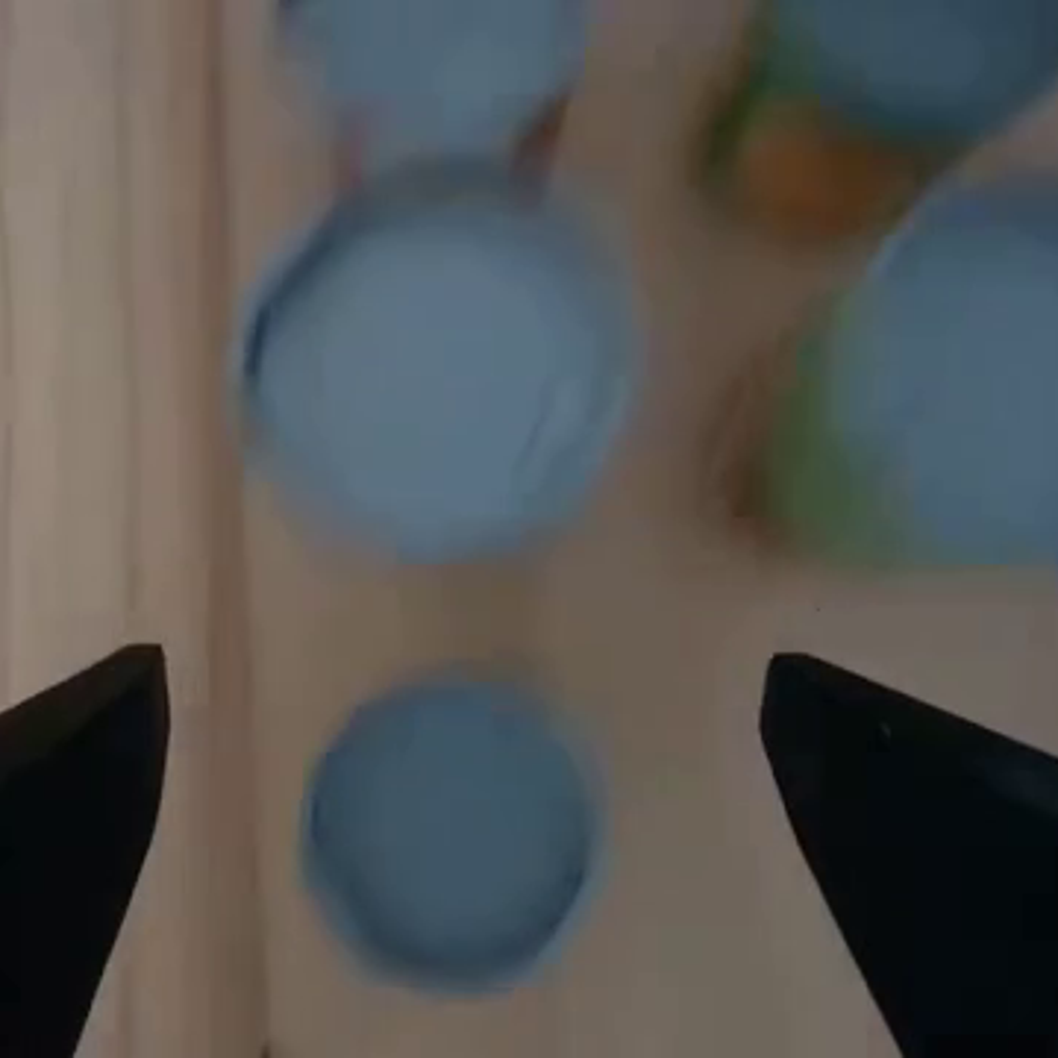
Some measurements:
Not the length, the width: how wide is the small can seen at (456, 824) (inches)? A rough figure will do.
2
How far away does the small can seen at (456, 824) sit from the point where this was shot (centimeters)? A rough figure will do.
20
